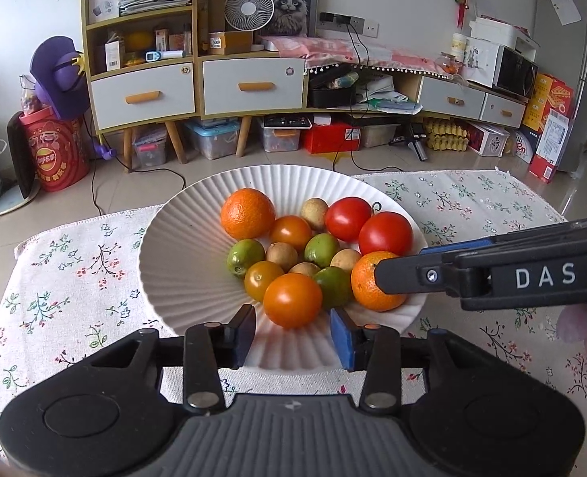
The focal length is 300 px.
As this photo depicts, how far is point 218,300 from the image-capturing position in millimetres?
189

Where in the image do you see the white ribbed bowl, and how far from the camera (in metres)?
(181,249), 0.210 metres

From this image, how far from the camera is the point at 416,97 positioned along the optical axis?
3.732 feet

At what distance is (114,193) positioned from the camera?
35.53 inches

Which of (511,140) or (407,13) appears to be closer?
(407,13)

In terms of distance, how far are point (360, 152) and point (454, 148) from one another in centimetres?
61.3

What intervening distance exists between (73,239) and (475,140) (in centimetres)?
180.5

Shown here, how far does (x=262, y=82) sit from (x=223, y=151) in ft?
1.019

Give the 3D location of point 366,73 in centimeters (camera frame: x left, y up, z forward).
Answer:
(-29.6, 66.7, 105.5)

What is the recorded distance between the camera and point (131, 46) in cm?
78.7

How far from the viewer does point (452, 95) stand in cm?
116.0

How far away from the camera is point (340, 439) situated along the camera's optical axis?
0.156 feet

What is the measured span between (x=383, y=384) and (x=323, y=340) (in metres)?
0.096

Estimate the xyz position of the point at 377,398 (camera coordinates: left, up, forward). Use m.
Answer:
(-0.019, -0.036, 0.060)

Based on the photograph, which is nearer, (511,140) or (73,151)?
(73,151)

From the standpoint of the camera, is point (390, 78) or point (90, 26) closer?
point (90, 26)

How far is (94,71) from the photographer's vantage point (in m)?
0.727

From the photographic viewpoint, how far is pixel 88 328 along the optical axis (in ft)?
0.589
